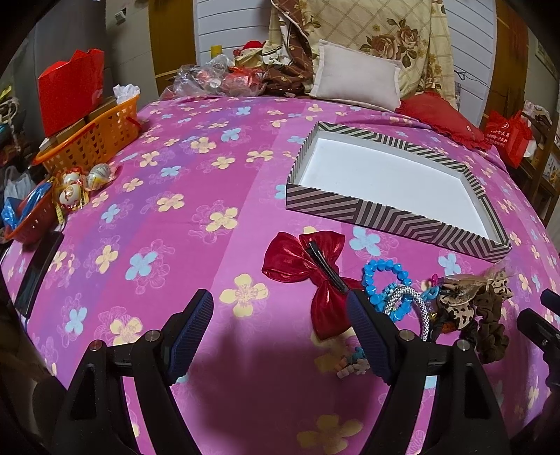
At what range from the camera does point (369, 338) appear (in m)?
0.079

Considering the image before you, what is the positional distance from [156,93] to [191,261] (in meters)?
1.489

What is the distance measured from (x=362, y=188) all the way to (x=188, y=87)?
0.790m

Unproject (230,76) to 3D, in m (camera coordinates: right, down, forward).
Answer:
(-0.215, -0.684, 0.726)

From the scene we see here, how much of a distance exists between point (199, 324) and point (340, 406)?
4.63 inches

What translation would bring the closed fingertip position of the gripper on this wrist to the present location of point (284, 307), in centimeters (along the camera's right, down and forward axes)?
(0.3, 2.5, 4.0)

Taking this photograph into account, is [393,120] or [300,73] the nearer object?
[393,120]

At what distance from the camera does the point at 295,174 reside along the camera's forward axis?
0.820ft

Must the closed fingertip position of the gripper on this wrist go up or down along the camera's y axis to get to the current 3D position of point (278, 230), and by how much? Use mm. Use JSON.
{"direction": "up", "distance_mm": 40}

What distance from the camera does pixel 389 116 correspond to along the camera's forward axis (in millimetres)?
469

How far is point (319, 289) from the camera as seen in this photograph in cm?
16.7

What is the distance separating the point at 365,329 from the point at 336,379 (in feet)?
0.258

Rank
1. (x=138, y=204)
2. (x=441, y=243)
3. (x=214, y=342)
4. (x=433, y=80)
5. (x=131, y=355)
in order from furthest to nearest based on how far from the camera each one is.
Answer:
(x=433, y=80) > (x=138, y=204) > (x=441, y=243) > (x=214, y=342) > (x=131, y=355)

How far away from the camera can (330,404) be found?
11.6 cm

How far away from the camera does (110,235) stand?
0.221 meters

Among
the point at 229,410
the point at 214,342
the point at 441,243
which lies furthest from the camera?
the point at 441,243

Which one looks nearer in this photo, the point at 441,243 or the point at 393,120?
the point at 441,243

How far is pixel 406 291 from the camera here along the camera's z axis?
0.501 ft

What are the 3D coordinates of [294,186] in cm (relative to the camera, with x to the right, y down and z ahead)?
(1.5, -5.1, 21.8)

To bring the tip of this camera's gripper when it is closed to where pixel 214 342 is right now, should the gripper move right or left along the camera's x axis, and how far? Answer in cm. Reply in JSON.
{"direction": "left", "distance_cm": 5.2}

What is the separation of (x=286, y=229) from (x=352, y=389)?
16.6 cm

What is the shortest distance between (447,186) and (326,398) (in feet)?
1.261

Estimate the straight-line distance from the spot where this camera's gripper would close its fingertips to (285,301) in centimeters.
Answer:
4.9

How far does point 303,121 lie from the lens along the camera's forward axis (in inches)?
16.23

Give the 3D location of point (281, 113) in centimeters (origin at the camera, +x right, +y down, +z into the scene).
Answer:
(0.3, -31.7, 49.9)

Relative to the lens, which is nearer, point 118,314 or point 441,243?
point 118,314

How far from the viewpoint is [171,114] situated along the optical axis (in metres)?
0.530
